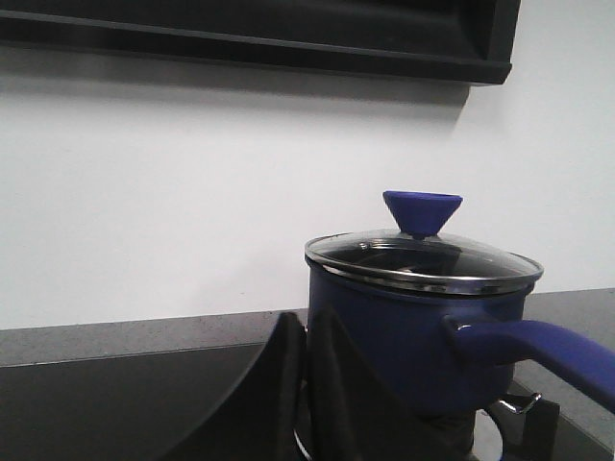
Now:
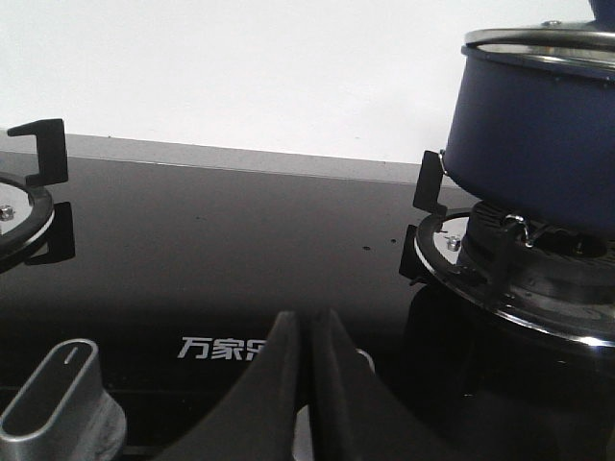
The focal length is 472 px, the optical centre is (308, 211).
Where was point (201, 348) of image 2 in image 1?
out of view
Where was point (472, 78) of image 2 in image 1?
[316, 284]
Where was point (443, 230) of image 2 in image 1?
hidden
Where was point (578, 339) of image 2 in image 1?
out of view
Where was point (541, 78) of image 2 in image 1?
[361, 297]
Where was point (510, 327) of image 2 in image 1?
out of view
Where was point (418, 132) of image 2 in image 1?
[297, 280]
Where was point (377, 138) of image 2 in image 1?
[260, 291]
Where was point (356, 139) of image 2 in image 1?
[242, 295]
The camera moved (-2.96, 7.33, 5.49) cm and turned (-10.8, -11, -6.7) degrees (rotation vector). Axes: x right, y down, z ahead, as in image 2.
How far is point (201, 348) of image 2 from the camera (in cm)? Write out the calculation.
Match in image 1: out of view, so can't triangulate
Depth ≈ 23.2 cm
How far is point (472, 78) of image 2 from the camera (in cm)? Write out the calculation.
Match in image 1: (316, 284)
Lens distortion: small
With the camera's turn undone = (316, 284) rotated by (10.8, 11, 6.7) degrees = (404, 201)
Shift in y = 201 − 78 = 123 px
Pixels from centre = 201 − 211 = -10 px
Depth = (focal length × move down − pixels from centre × move ahead) / shift = (472 × 7.33 − (-10) × 5.49) / 123 = (3459.76 − (-54.9)) / 123 = 3514.66 / 123 = 28.6 cm
